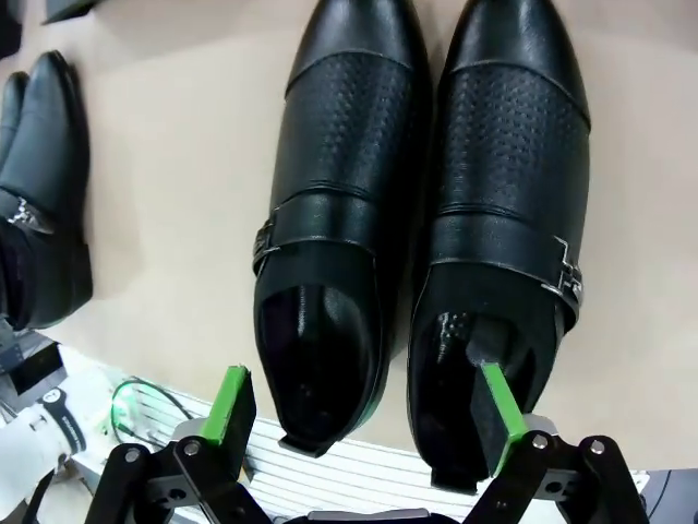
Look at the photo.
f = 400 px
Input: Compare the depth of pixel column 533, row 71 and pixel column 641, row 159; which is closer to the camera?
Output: pixel column 533, row 71
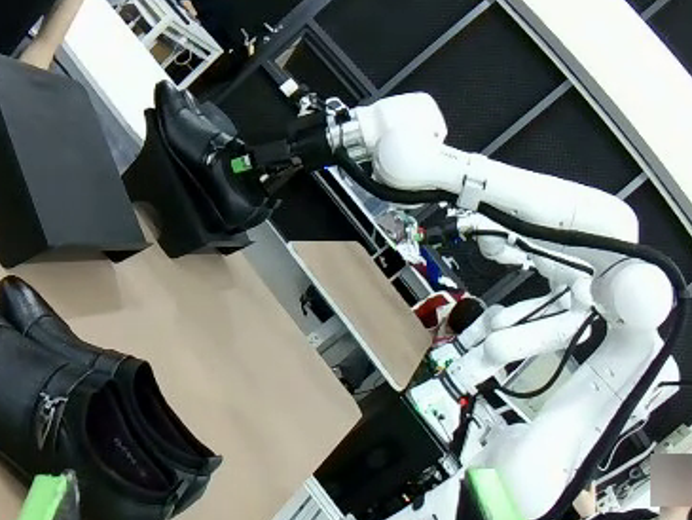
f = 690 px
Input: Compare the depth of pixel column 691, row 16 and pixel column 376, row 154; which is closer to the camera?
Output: pixel column 376, row 154
